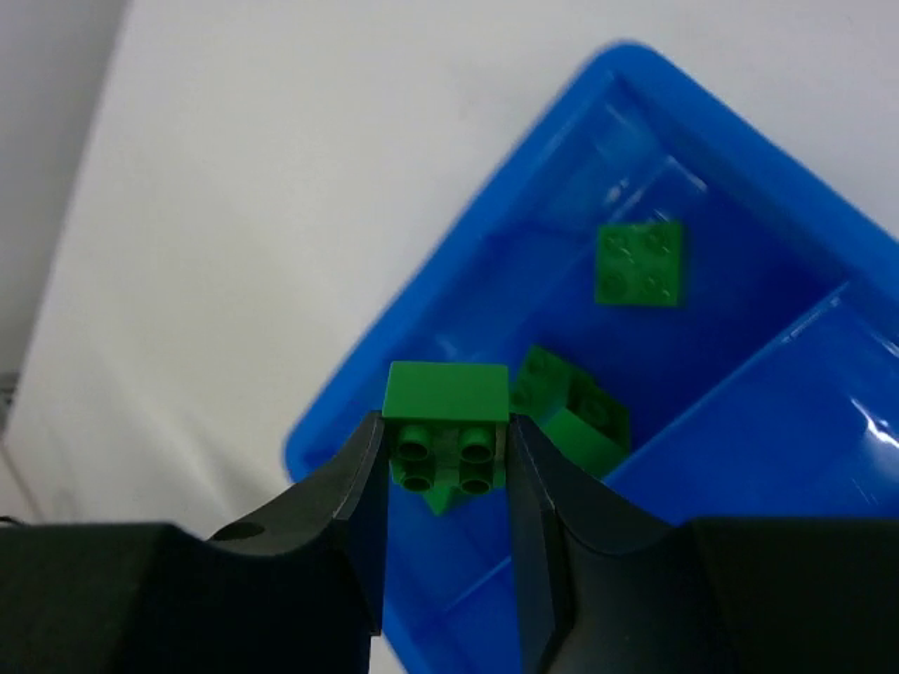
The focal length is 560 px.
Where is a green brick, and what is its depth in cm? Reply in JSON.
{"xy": [638, 256], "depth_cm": 21.2}
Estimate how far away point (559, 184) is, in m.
0.186
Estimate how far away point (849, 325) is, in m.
0.193
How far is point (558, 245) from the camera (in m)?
0.231
